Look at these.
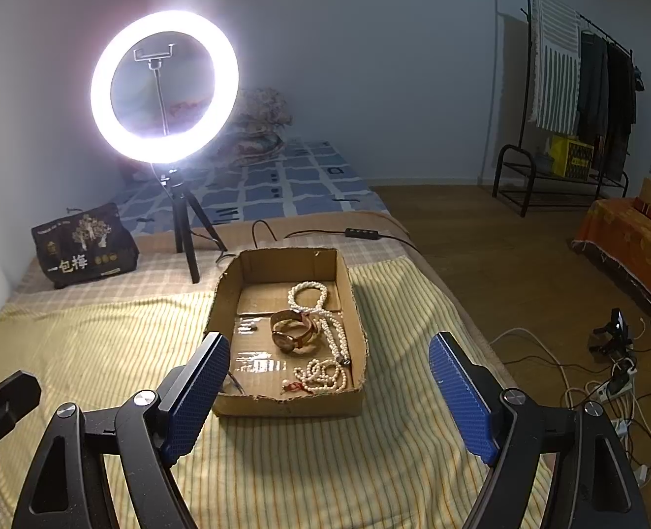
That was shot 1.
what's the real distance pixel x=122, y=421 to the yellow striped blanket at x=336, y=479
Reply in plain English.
Approximately 25.3 cm.
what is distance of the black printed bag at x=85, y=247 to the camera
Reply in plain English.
About 47.5 cm.
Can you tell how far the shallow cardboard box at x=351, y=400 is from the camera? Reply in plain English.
Estimated at 27.3 cm.
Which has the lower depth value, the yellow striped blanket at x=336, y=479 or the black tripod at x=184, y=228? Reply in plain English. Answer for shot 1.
the yellow striped blanket
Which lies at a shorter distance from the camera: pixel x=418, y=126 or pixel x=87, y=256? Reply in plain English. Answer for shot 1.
Pixel x=87, y=256, by the look of it.
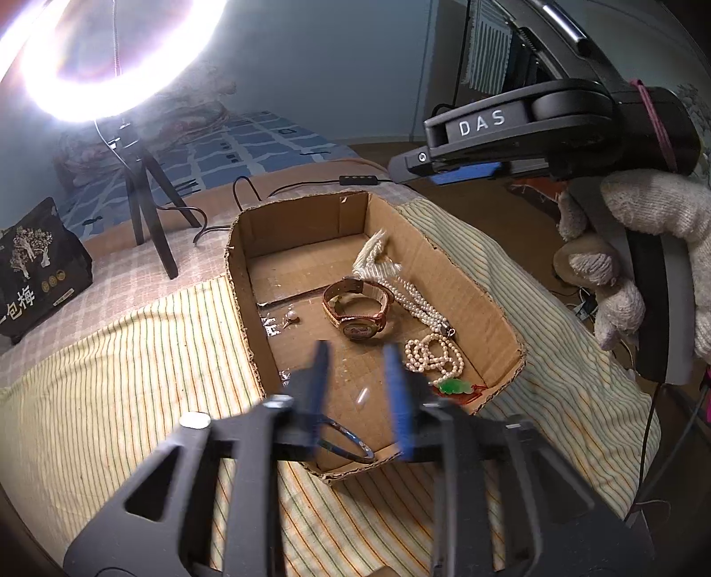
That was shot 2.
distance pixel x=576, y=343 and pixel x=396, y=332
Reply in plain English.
Around 23.1 cm.
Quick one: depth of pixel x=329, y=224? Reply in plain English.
Approximately 32.4 cm.
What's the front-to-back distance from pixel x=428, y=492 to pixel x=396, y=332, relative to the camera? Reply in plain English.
Pixel x=396, y=332 sits 9.7 cm further back.
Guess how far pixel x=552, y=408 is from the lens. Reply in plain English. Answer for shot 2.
Approximately 18.7 cm.
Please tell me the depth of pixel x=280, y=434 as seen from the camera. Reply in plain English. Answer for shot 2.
About 6.5 cm from the camera.
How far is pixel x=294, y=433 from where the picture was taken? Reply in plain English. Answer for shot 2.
6.7 cm.
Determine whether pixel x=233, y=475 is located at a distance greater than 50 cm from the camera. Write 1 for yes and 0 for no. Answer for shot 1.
0
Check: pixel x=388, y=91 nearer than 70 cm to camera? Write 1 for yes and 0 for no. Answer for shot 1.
0
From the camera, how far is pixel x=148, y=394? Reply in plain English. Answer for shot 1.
Pixel x=148, y=394 sits about 7.3 cm away.
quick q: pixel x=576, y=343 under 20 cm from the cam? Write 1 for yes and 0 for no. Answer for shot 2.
0
